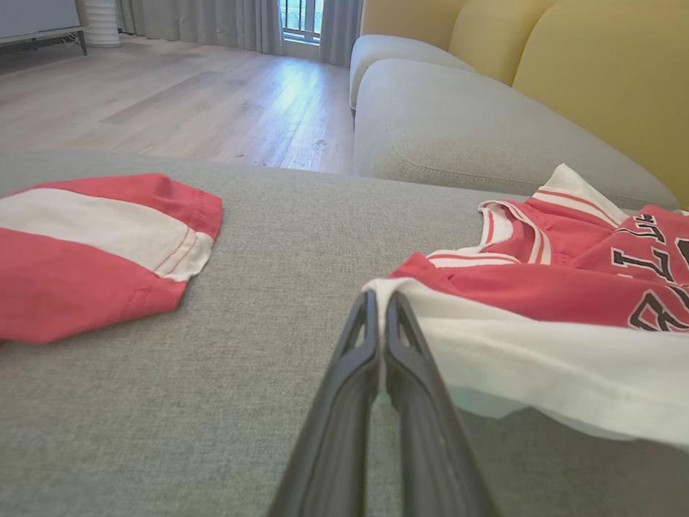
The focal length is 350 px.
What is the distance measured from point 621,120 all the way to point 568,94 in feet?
0.944

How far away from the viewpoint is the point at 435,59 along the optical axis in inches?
60.75

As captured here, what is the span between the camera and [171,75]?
2.161 metres

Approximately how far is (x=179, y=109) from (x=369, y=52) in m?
0.896

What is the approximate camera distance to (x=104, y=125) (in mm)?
1422

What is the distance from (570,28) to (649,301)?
1271 mm

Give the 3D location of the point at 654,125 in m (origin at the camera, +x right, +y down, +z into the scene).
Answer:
(0.663, -0.289, 0.682)

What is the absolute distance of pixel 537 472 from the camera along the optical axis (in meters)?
0.125

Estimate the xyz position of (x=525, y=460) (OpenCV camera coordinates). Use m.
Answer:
(0.072, 0.081, 0.128)

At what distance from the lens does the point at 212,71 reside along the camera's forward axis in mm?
2370

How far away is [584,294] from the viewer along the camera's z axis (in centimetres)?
16.7

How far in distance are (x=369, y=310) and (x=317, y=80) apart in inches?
109.76

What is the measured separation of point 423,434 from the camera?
61 millimetres

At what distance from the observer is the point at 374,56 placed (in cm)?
156.4

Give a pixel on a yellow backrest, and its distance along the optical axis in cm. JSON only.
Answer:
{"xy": [675, 94], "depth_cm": 64.1}

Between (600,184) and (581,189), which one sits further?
(600,184)

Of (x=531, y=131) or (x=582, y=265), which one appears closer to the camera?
(x=582, y=265)

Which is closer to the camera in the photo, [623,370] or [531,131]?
[623,370]
